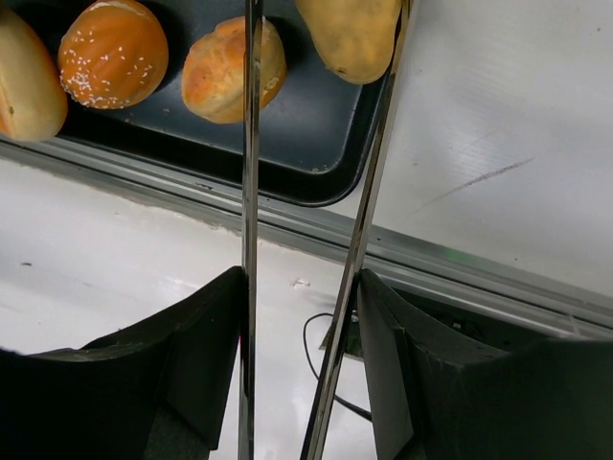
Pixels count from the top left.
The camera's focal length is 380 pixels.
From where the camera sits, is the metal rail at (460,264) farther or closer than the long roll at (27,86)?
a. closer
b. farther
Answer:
b. farther
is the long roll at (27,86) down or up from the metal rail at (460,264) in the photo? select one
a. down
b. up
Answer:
b. up
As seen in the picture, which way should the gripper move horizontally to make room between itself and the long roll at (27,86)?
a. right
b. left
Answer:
a. right
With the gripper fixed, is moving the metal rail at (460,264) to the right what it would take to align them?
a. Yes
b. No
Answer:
b. No
